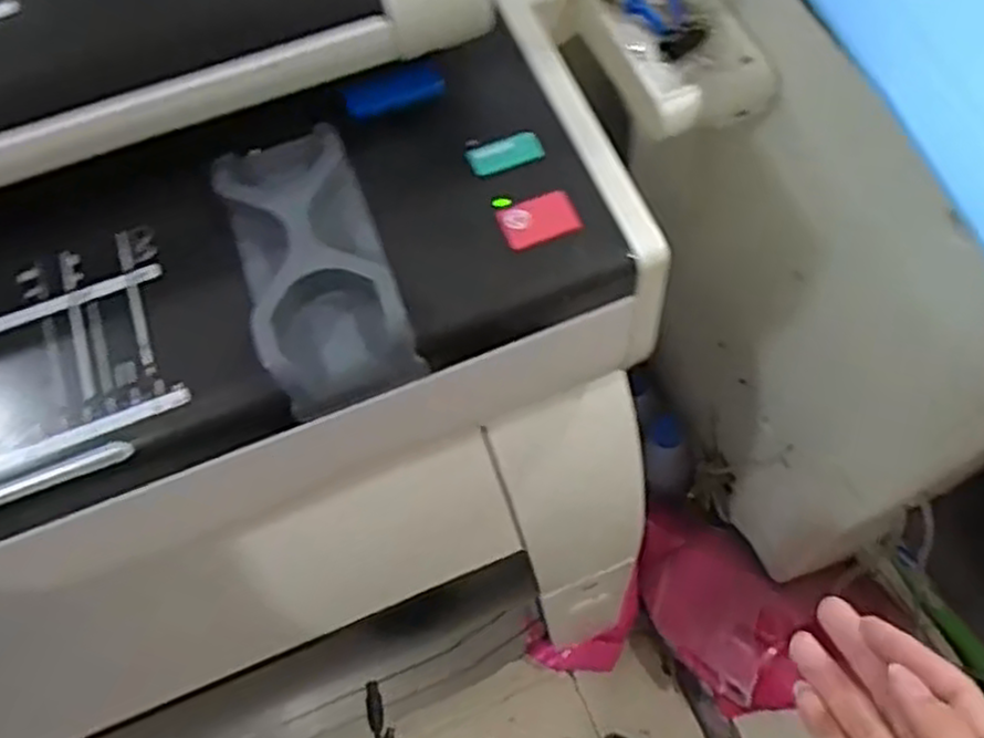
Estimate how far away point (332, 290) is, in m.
0.356
